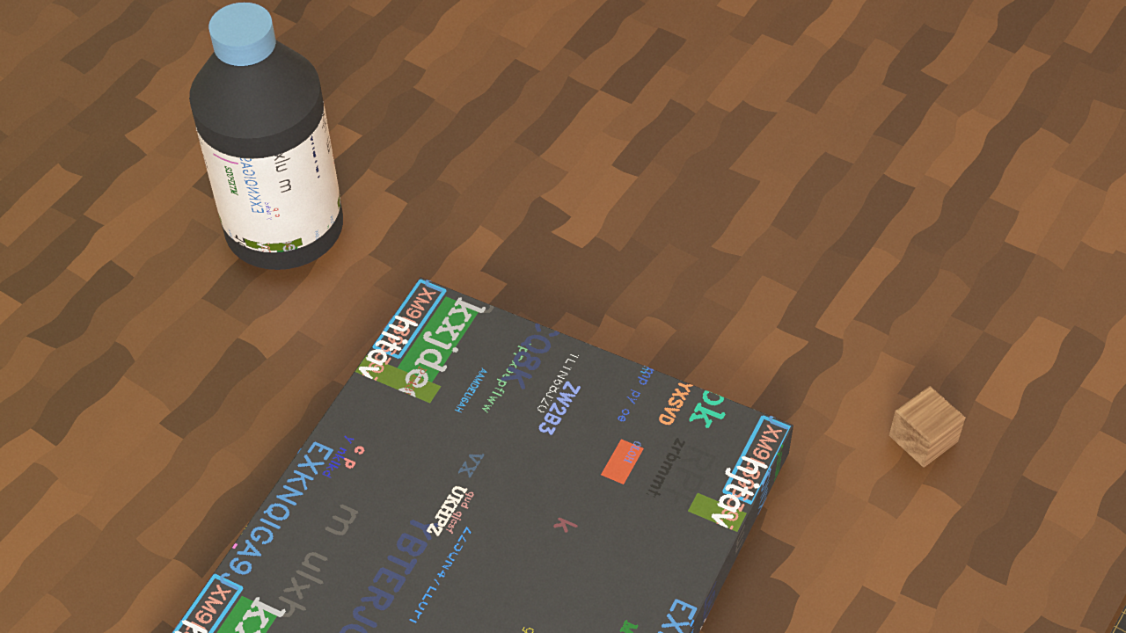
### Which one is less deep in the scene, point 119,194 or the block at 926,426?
The block at 926,426.

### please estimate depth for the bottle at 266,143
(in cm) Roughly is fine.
About 86 centimetres.

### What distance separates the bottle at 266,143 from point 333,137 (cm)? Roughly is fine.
About 14 centimetres.

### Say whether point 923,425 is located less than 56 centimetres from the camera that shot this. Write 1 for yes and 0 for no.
0

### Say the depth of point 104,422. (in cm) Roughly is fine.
About 88 centimetres.

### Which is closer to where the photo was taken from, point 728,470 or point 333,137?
Point 728,470.

